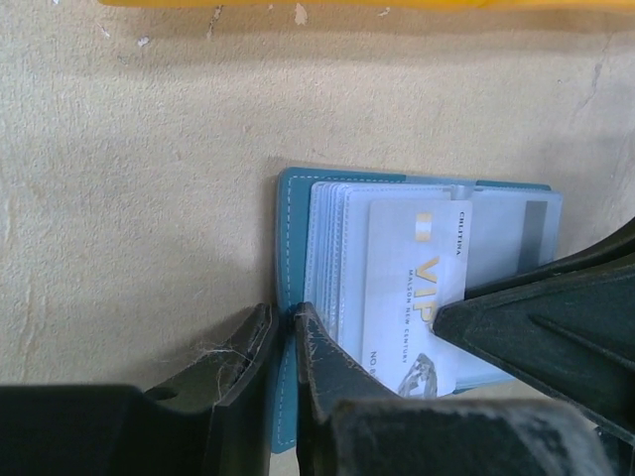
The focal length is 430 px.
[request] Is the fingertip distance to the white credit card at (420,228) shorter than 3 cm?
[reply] No
